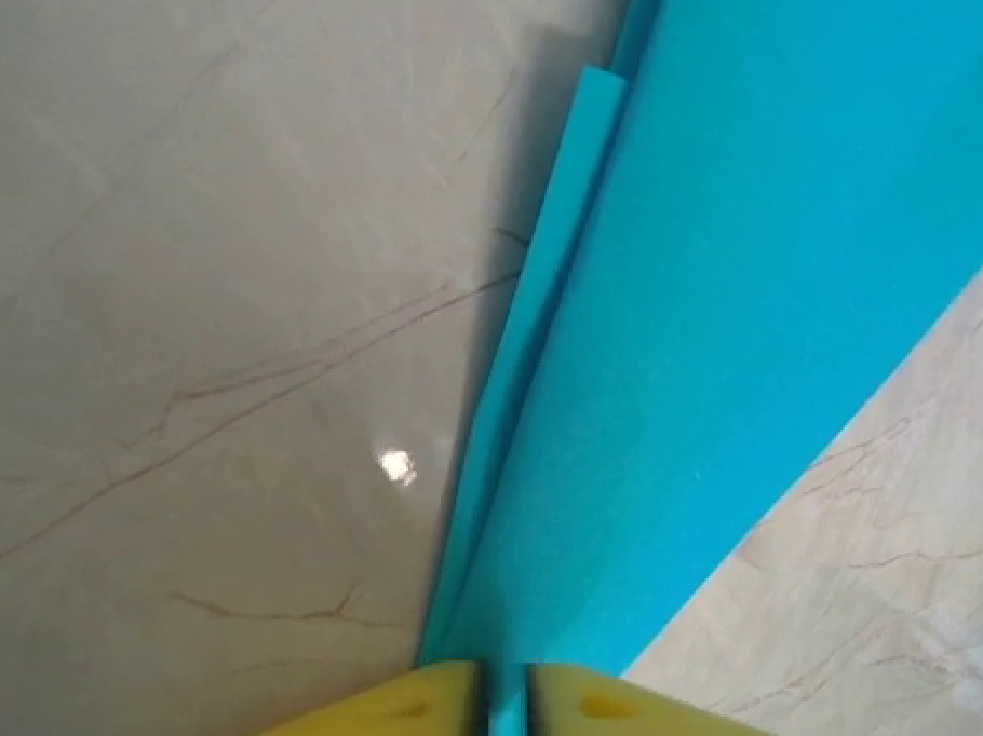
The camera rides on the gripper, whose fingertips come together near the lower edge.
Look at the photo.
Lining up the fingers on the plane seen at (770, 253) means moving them 31 mm to the right and 42 mm up.
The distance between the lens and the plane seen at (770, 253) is 100 mm.
